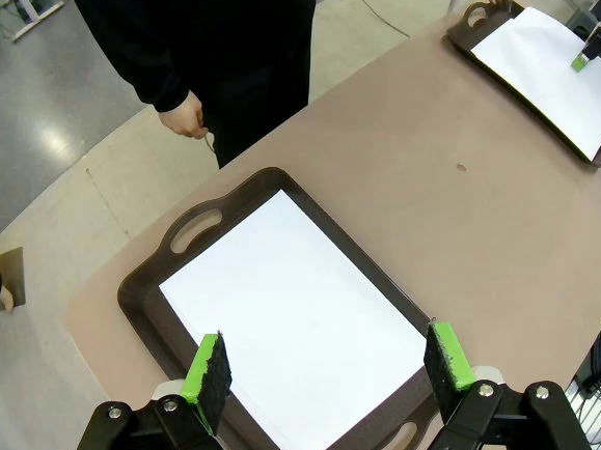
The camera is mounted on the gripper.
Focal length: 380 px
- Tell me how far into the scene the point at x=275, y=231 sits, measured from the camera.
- 19.9 inches
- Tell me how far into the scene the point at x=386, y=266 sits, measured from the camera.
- 19.4 inches
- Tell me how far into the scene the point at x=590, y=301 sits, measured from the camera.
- 18.2 inches
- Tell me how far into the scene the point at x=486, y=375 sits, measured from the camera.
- 4.0 inches
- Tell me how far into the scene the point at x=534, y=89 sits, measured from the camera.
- 23.3 inches
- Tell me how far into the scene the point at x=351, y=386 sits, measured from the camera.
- 17.1 inches
